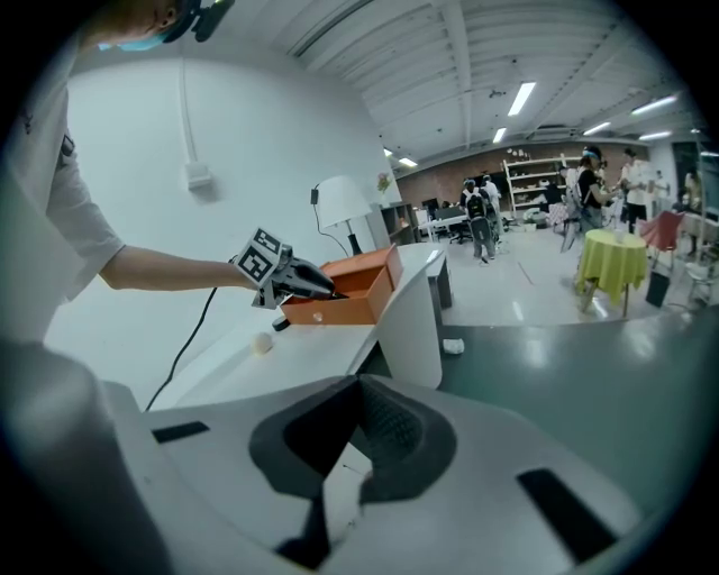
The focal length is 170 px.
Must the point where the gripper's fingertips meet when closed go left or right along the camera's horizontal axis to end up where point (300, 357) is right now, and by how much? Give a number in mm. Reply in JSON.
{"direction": "left", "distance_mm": 97}

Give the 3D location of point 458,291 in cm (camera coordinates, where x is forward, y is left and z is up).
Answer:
(194.0, -121.3, -2.7)

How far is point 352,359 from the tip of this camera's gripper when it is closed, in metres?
0.133

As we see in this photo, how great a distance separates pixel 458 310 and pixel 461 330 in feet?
1.833

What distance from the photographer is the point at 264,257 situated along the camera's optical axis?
26.5cm

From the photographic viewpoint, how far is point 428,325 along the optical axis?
0.663m

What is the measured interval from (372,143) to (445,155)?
400.7 centimetres

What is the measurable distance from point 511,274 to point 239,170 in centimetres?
283.5

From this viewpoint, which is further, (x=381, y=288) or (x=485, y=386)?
(x=485, y=386)

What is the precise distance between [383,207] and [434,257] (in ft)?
3.435

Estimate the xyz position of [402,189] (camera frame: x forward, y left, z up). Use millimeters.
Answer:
(4638, -1260, 3033)

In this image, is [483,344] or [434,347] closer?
[434,347]

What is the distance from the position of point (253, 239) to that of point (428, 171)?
560.0cm

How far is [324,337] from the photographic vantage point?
306 mm

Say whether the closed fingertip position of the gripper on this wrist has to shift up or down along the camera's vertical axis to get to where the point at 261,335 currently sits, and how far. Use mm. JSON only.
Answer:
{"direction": "down", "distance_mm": 45}

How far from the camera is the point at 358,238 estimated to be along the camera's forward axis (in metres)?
1.179

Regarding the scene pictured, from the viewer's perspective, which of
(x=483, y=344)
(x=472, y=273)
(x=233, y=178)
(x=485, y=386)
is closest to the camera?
(x=233, y=178)

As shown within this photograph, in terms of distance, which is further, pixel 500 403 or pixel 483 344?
pixel 483 344

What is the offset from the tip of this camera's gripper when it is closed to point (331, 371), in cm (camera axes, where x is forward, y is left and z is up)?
(11.5, 3.4, -6.1)

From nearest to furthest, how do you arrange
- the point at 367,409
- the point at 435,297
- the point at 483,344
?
the point at 367,409 → the point at 483,344 → the point at 435,297

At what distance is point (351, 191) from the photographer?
583mm

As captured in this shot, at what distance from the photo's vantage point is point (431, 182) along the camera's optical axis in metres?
4.265

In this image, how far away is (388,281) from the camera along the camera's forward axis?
36.7 centimetres

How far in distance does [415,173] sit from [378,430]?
18.894 feet

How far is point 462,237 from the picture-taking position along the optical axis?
3.941 meters

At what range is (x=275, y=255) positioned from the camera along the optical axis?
28.2 centimetres

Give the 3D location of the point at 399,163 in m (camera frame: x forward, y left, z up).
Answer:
(3.958, -1.043, 3.437)
